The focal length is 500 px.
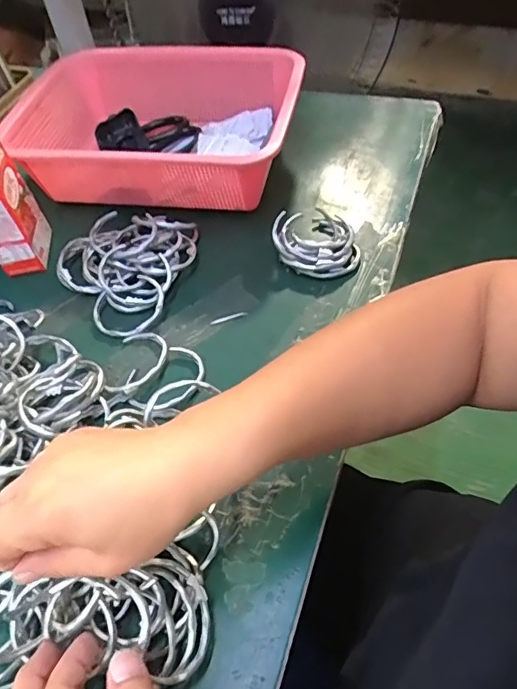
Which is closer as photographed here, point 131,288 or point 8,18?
point 131,288

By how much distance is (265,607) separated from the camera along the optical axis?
0.30m

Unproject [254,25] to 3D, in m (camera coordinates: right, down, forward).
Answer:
(-0.004, -0.371, 0.619)

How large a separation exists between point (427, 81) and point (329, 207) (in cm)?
177.6

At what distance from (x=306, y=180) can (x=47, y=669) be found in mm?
500

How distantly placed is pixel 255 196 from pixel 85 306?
19.9cm

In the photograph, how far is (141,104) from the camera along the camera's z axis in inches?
25.94

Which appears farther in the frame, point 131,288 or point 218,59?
point 218,59

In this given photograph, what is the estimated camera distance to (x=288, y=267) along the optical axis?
1.592 feet

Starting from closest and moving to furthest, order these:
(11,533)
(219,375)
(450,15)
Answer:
(11,533), (219,375), (450,15)

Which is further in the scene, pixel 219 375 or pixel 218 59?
pixel 218 59

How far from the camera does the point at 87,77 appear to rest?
620 millimetres

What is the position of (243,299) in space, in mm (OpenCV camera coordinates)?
(-14, -40, 471)

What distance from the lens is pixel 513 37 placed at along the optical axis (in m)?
1.70

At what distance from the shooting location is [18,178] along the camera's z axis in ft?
1.62

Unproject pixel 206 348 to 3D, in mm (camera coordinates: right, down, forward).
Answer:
(-44, 4, 432)

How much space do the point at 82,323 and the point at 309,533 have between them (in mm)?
282

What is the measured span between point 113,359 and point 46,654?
0.24 metres

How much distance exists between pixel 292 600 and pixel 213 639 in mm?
53

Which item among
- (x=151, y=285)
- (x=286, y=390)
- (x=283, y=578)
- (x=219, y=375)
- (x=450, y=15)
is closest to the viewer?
(x=286, y=390)

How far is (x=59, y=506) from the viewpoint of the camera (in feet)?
0.71

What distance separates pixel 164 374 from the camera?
42.7 cm

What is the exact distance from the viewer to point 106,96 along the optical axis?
0.65 m
